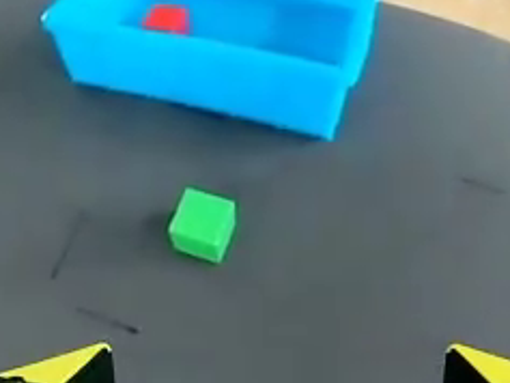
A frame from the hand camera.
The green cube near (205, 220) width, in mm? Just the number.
34

